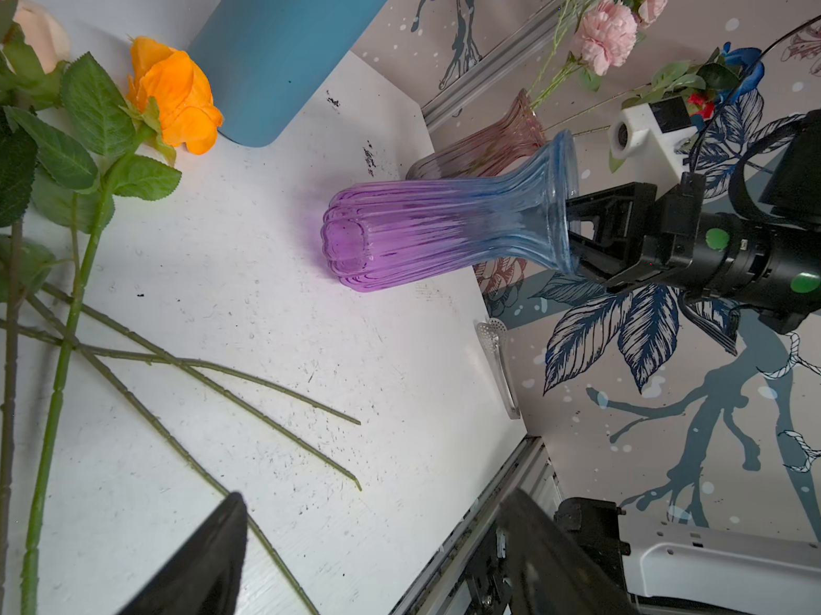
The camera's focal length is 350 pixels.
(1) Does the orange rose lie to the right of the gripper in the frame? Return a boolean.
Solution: false
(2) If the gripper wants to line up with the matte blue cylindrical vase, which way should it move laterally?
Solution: left
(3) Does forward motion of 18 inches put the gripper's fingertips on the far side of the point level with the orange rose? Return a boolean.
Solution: true
